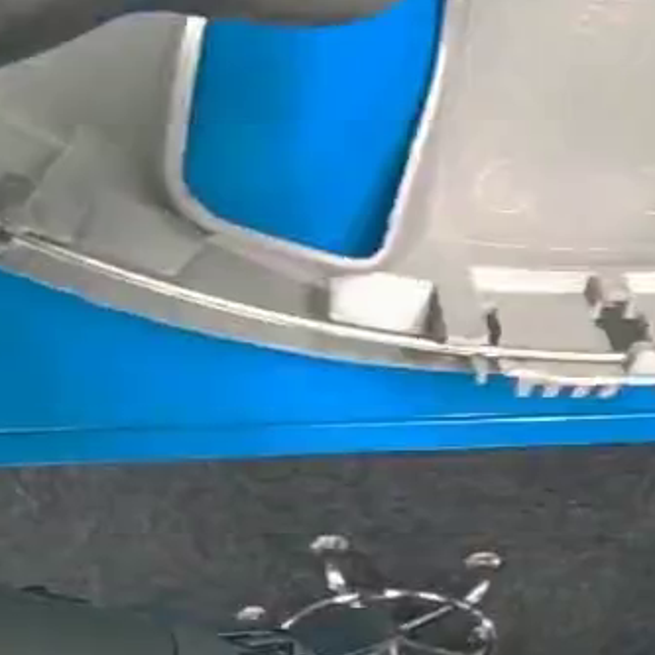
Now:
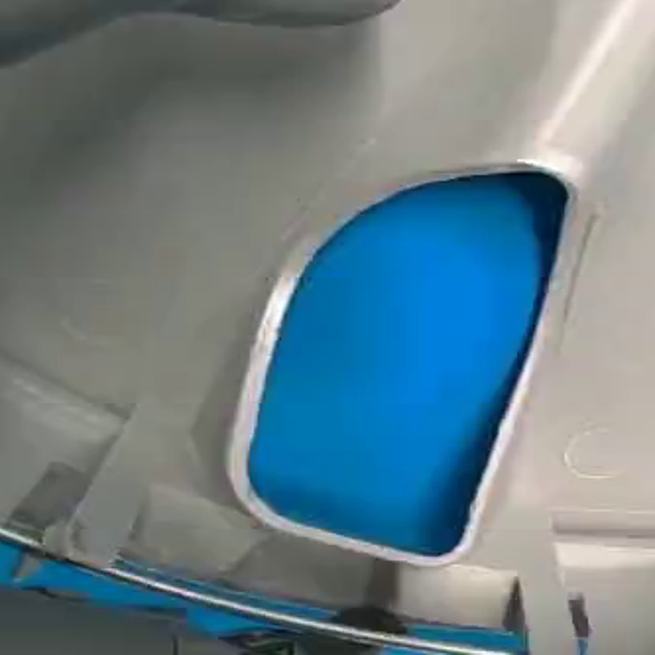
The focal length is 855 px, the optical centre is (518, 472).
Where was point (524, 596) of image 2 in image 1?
[442, 308]
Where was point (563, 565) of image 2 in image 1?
[479, 285]
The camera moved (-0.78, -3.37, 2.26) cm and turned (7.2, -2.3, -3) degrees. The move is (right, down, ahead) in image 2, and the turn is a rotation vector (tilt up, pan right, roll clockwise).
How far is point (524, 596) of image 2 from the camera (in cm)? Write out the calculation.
In image 1: (442, 308)
Lens distortion: small
With the camera's turn undone = (442, 308) rotated by (-7.2, 2.3, 3) degrees = (483, 415)
Disparity in y = 415 - 596 = -181 px
Pixels from centre = 415 - 472 = -57 px
Depth = (focal length · move down - pixels from centre · move ahead) / disparity = (855 · (-3.37) - (-57) · 2.26) / (-181) = (-2881.35 - (-128.82)) / (-181) = -2752.53 / (-181) = 15.2 cm
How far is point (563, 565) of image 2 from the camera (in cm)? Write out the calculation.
In image 1: (479, 285)
Lens distortion: small
With the camera's turn undone = (479, 285) rotated by (-7.2, 2.3, 3) degrees = (521, 394)
Disparity in y = 394 - 565 = -171 px
Pixels from centre = 394 - 472 = -78 px
Depth = (focal length · move down - pixels from centre · move ahead) / disparity = (855 · (-3.37) - (-78) · 2.26) / (-171) = (-2881.35 - (-176.28)) / (-171) = -2705.07 / (-171) = 15.8 cm
